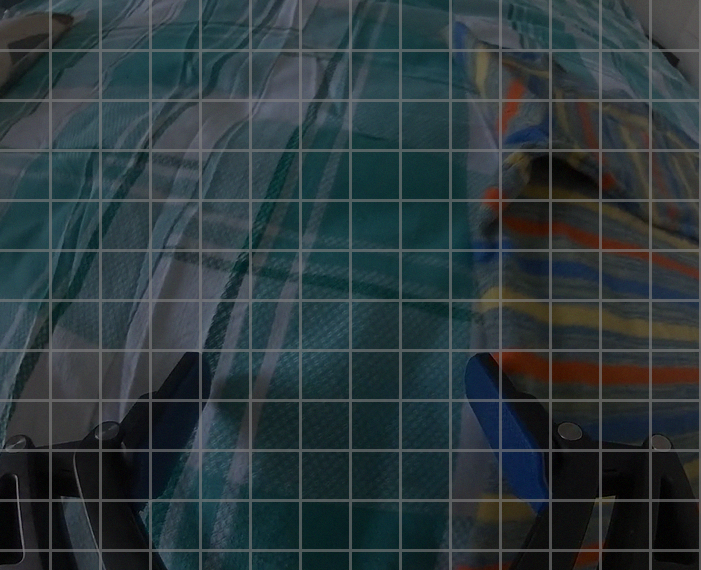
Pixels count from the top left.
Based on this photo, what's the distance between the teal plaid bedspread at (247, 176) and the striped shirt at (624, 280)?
20.6 centimetres
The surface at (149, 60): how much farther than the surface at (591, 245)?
3.6 centimetres
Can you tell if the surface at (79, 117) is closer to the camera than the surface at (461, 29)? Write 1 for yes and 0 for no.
1
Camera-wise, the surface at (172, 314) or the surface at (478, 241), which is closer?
the surface at (172, 314)
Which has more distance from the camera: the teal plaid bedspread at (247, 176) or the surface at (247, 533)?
the teal plaid bedspread at (247, 176)
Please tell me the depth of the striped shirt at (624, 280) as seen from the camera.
15.5 centimetres
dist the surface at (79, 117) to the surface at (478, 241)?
26.1 centimetres
